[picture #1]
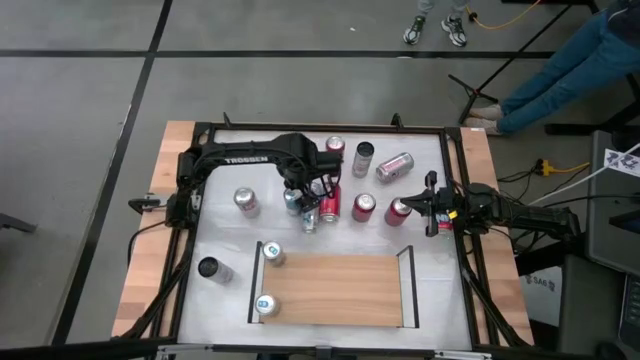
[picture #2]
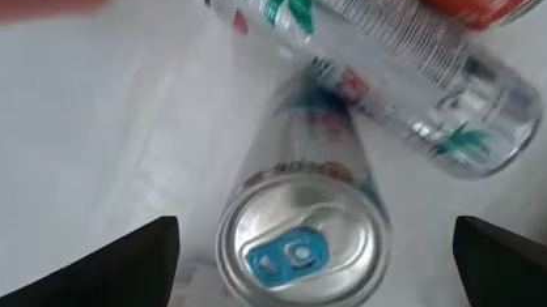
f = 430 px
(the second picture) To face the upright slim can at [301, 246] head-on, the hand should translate 0.2 cm to the left and 1.3 cm down.
